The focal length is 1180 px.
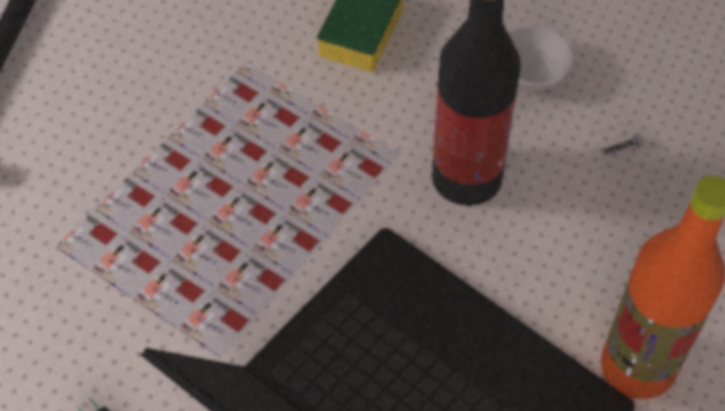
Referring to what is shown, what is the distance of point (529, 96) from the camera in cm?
130.3

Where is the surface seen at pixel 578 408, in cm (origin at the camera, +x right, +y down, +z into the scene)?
(20.2, 19.0, 108.4)

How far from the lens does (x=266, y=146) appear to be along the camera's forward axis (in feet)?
4.16

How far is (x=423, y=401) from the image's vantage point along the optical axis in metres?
1.09

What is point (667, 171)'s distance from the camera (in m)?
1.25

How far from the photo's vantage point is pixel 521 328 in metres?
1.13

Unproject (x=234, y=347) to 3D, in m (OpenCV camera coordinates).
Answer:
(-0.122, 0.137, 1.138)

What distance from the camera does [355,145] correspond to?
1268 millimetres

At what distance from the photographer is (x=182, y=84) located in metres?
1.31

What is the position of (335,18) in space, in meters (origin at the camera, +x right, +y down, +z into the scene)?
(-0.029, -0.206, 1.320)

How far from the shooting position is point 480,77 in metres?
1.06

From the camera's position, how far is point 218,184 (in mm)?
1242

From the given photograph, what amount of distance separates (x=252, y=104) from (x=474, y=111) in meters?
0.30
